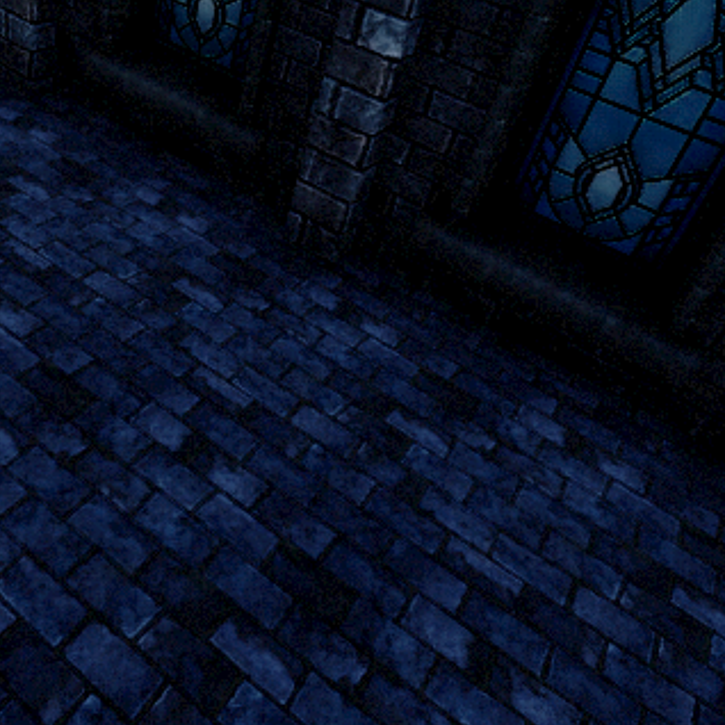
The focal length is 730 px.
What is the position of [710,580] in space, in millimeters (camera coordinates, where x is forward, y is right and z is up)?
(3914, 1601, -969)

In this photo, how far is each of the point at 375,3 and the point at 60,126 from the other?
2848mm

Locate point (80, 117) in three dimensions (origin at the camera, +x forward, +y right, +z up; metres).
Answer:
(5.46, -2.30, 2.00)

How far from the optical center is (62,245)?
168 inches

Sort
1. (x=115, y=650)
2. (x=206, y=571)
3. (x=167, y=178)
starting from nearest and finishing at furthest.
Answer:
1. (x=115, y=650)
2. (x=206, y=571)
3. (x=167, y=178)

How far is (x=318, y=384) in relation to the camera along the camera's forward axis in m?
4.07

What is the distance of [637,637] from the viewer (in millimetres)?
3550

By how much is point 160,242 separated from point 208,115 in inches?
41.3

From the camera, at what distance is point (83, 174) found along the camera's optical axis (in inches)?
193

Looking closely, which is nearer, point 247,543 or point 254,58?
point 247,543

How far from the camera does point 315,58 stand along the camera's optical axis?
14.7ft

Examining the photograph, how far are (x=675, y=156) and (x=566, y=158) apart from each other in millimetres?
574

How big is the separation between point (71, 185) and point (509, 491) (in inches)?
134

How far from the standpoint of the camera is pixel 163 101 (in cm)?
499

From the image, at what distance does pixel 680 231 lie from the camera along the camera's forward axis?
4299 millimetres

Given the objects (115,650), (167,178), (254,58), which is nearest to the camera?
(115,650)

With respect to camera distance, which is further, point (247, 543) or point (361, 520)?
point (361, 520)

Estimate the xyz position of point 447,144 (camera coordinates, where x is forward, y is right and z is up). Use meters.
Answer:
(4.38, 0.51, 1.35)

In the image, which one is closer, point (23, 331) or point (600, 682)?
point (600, 682)

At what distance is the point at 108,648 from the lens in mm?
2778

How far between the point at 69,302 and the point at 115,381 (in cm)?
66

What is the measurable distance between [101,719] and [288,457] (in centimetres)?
138

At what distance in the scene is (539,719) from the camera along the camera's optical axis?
3141mm
